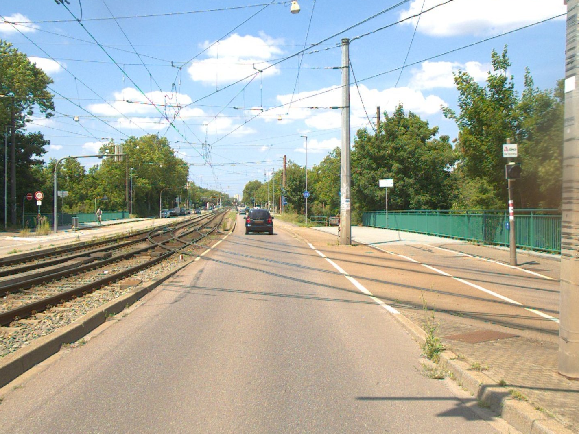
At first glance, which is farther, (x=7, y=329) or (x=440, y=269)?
(x=440, y=269)

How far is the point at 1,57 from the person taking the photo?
2212 inches

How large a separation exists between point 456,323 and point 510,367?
9.86 feet

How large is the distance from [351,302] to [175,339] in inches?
163

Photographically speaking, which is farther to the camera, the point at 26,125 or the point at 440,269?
the point at 26,125

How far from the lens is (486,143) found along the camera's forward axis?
79.8ft

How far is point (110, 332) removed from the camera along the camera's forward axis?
321 inches

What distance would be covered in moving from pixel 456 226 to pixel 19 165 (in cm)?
4729

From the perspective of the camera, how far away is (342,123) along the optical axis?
2849cm

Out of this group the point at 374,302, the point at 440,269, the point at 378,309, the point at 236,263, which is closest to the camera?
the point at 378,309

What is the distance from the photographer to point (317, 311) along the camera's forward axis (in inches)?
400

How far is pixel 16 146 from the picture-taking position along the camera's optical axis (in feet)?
205

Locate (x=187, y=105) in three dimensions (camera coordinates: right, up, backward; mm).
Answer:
(-4142, 4317, -26632)

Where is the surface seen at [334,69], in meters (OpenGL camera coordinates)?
(1.94, 6.09, -28.47)

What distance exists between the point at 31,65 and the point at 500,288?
56.0m

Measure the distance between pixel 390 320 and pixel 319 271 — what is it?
24.2ft

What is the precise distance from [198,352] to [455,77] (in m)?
21.3

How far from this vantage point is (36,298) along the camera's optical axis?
1234cm

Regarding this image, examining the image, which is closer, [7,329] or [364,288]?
[7,329]

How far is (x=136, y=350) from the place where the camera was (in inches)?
279

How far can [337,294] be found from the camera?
12.0 m

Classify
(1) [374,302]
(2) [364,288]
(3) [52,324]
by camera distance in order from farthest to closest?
1. (2) [364,288]
2. (1) [374,302]
3. (3) [52,324]

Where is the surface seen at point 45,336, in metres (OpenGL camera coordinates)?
(-2.61, -1.22, -7.04)
